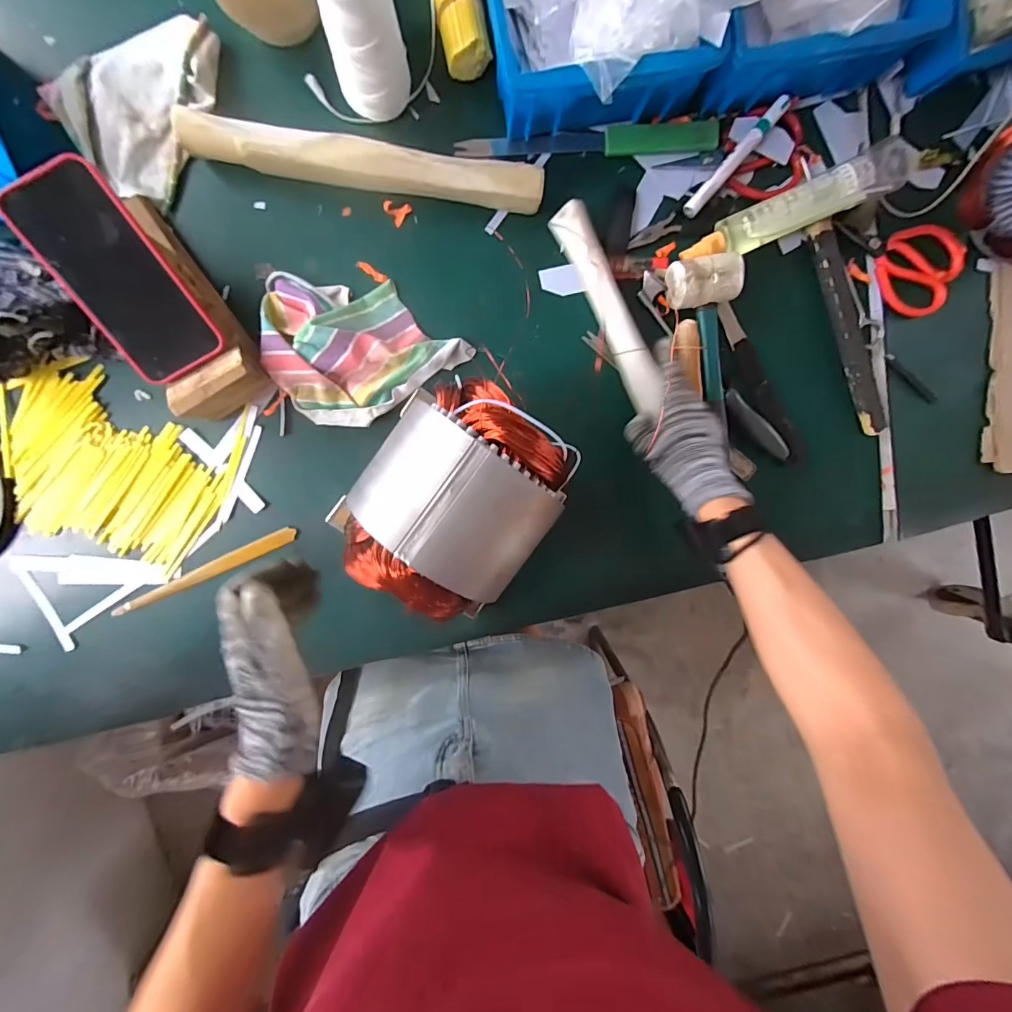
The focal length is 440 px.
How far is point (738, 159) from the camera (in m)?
0.45
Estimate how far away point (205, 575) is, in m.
0.48
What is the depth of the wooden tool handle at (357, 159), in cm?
42.6
